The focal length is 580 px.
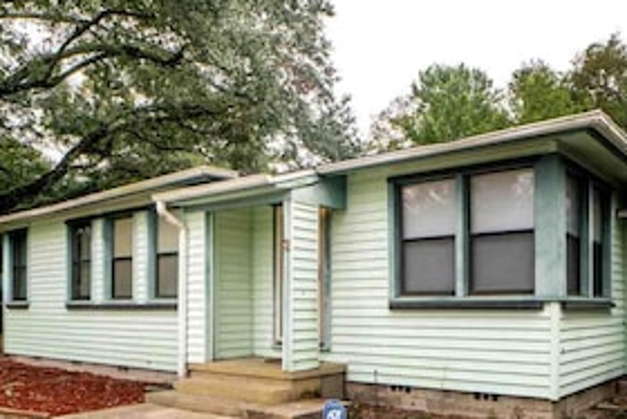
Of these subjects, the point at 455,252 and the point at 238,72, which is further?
the point at 238,72

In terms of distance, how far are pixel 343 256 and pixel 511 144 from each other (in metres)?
2.47

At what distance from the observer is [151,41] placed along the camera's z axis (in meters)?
13.5

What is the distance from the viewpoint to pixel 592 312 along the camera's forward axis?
597 centimetres

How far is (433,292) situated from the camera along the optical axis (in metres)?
6.18

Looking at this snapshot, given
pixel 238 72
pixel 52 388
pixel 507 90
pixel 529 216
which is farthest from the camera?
pixel 507 90

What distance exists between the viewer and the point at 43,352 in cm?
1111

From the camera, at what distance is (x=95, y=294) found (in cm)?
987

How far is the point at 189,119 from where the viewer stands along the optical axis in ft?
48.7

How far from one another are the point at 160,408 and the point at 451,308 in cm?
359

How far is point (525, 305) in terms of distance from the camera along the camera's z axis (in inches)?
211

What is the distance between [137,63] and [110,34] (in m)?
0.83

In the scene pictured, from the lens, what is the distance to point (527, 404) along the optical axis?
5.28 meters

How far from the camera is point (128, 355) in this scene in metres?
9.20

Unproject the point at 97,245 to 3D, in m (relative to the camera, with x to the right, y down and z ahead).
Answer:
(-3.39, 0.65, 9.87)

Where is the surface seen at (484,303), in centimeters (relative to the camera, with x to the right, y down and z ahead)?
(177, 97, 562)

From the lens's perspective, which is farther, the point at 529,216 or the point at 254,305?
the point at 254,305

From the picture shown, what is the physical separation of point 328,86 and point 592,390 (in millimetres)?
10452

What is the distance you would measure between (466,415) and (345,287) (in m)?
2.09

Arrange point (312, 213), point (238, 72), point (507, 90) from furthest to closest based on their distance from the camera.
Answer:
1. point (507, 90)
2. point (238, 72)
3. point (312, 213)

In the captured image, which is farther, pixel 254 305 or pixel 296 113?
pixel 296 113

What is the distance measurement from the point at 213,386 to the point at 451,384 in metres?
2.85

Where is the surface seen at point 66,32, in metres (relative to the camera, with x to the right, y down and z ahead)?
(-5.49, -3.92, 14.71)
